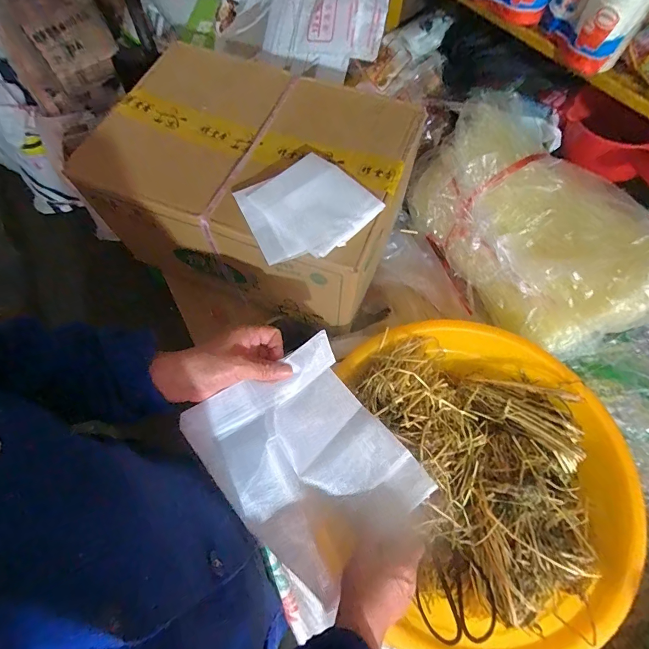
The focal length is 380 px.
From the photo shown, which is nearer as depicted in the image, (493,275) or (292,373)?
(292,373)

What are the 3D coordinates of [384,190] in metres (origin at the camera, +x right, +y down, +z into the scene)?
(0.081, -0.180, 0.512)

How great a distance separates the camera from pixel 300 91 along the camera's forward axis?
0.585 meters

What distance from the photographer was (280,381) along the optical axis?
16.04 inches

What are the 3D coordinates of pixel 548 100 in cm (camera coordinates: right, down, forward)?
(39.3, -39.2, 66.8)

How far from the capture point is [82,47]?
1173mm

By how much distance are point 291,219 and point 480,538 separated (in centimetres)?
46.2

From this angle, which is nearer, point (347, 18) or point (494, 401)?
point (494, 401)

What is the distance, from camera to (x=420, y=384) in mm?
554

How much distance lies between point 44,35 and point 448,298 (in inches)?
57.01

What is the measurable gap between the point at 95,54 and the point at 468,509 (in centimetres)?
157.0

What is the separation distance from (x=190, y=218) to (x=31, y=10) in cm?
119.6

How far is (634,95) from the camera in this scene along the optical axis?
0.534 metres

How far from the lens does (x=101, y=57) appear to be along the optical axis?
1.197 m

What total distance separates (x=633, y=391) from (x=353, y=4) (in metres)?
0.844

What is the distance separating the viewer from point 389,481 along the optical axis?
0.480m

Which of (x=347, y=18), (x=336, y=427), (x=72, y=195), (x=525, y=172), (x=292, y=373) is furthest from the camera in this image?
(x=72, y=195)

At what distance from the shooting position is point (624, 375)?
0.653 m

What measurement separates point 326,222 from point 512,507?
42.1 centimetres

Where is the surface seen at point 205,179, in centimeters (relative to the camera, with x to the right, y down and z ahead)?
(-17.0, -20.7, 54.4)

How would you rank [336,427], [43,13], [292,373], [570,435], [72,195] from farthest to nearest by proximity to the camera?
[72,195]
[43,13]
[570,435]
[336,427]
[292,373]

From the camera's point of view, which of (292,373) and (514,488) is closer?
(292,373)

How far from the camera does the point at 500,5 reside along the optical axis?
585 mm
